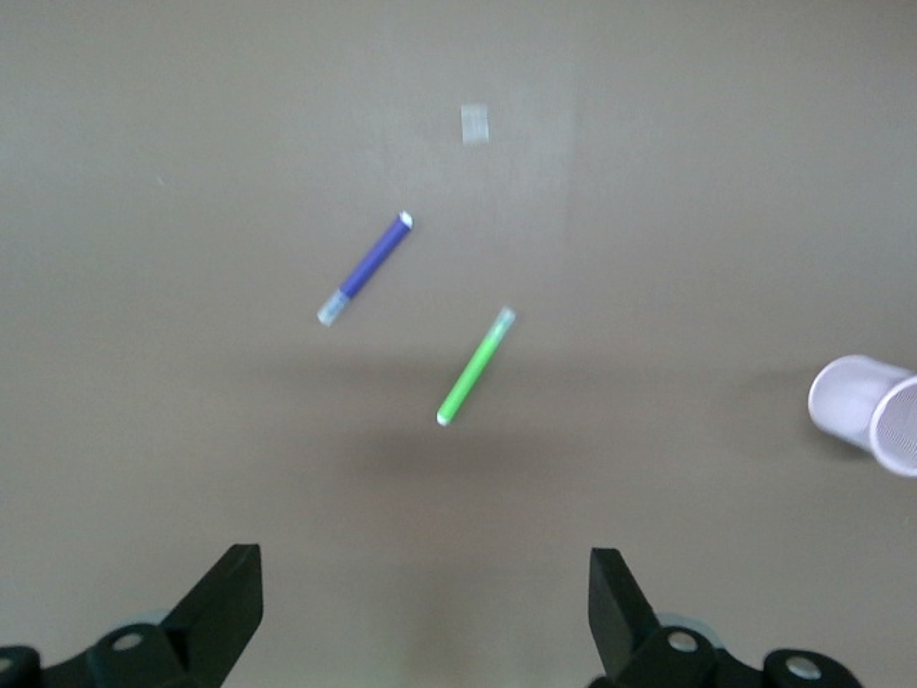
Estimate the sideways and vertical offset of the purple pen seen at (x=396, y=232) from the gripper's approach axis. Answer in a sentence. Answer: The in-plane displacement from the gripper axis to the purple pen seen at (x=396, y=232) amounts to 5.4 centimetres to the left and 14.1 centimetres up.
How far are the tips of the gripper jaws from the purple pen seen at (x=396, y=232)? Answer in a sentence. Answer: That's about 40.5 centimetres.
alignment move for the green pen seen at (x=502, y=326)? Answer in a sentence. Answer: 4.8 centimetres to the right and 5.2 centimetres up should do it.
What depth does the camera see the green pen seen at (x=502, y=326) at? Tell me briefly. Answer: Somewhere near 54.6 centimetres.
